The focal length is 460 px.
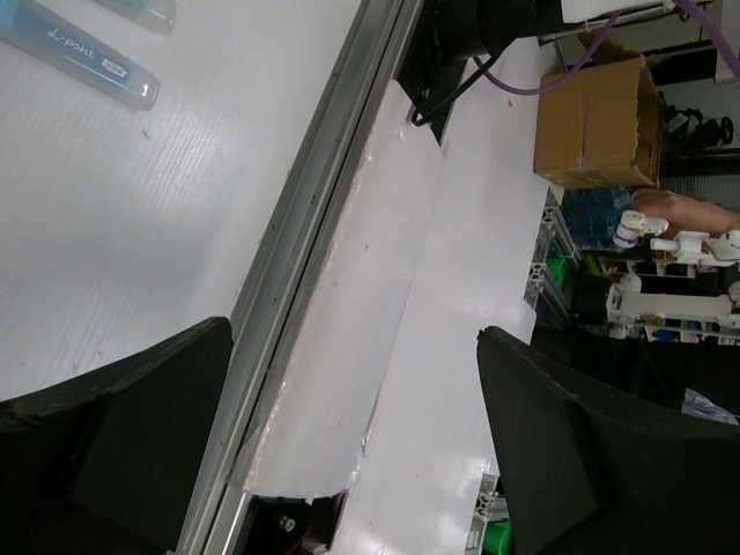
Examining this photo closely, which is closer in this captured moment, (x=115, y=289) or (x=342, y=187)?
(x=115, y=289)

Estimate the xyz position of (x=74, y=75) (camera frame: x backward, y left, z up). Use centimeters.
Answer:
(-24.1, 15.9, 11.1)

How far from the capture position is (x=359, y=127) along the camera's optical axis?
44.1 cm

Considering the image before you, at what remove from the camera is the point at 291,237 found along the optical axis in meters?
0.383

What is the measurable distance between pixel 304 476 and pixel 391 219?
26.2 cm

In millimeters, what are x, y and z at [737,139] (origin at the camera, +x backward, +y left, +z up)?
(-4267, -3486, 1352)

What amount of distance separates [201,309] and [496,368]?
0.801ft

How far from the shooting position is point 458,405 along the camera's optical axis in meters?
0.661

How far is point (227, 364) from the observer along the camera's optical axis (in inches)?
5.80

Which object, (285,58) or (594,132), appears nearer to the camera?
(285,58)

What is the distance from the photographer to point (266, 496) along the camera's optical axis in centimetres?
37.0

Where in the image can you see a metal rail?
(301, 254)

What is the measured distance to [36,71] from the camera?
0.230m

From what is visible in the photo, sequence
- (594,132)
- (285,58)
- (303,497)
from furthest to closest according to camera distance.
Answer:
(594,132), (303,497), (285,58)

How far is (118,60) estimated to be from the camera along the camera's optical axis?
0.254m

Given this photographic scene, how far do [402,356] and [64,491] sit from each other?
1.545 ft

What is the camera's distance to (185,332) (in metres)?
0.130

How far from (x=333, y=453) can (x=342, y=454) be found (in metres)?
0.017
